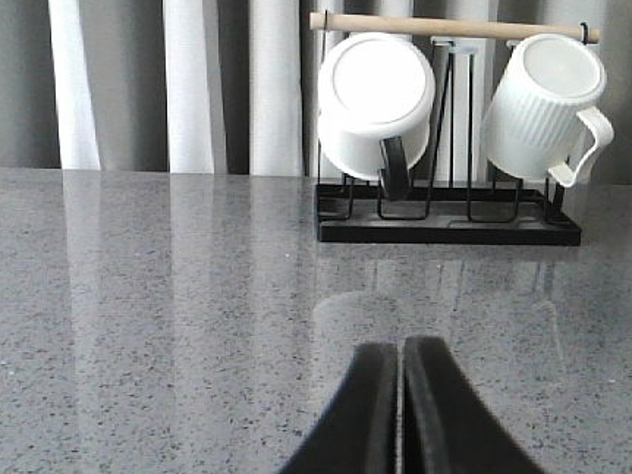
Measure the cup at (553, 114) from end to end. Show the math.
Actual span ~ 11.7 cm
Edge pixels: (524, 179), (584, 47)
Span in the image = sqrt((584 - 524)**2 + (179 - 47)**2) = 145 px
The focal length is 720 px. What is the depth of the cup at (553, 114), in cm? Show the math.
Depth = focal length * actual span / span in the image = 720 * 11.7 / 145 = 58.1 cm
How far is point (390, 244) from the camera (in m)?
0.59
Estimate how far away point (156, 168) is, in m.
0.79
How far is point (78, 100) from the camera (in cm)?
71.7
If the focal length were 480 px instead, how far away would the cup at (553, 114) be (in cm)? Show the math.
Depth = focal length * actual span / span in the image = 480 * 11.7 / 145 = 38.7 cm
